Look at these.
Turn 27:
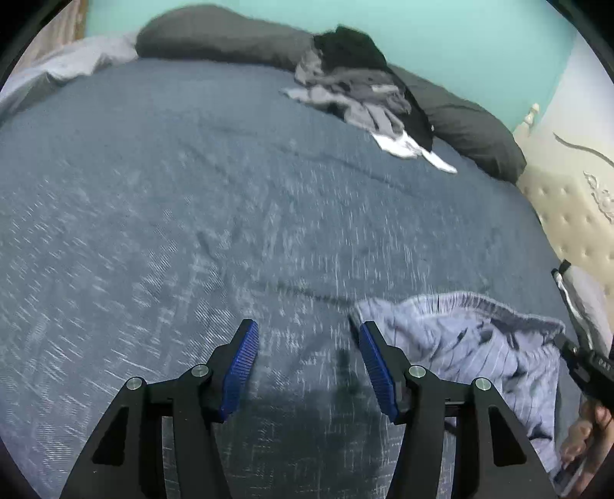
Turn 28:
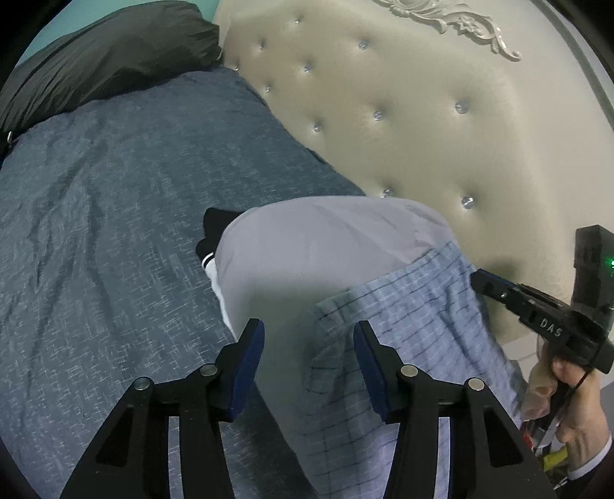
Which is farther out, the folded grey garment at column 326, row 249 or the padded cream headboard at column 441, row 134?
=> The padded cream headboard
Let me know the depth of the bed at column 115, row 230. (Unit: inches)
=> ~9.0 inches
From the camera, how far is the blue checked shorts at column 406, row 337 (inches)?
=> ~6.0 inches
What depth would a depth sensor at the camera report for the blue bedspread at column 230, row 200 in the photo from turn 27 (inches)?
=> ~7.3 inches
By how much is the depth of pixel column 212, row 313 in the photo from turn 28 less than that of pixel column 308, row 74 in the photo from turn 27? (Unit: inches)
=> 12.5 inches
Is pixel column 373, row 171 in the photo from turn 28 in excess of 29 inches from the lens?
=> No
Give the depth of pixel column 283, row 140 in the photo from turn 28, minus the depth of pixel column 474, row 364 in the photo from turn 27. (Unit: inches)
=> 11.1 inches
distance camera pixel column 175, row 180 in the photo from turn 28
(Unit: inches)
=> ~11.8 inches
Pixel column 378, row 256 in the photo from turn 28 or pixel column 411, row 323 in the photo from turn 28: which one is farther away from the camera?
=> Pixel column 378, row 256 in the photo from turn 28
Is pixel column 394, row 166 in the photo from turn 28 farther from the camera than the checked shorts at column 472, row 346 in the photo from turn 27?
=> Yes
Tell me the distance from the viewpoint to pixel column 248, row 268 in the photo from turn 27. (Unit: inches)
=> ~6.2 inches
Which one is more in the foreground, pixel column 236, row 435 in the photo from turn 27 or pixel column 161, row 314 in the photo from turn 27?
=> Pixel column 236, row 435 in the photo from turn 27
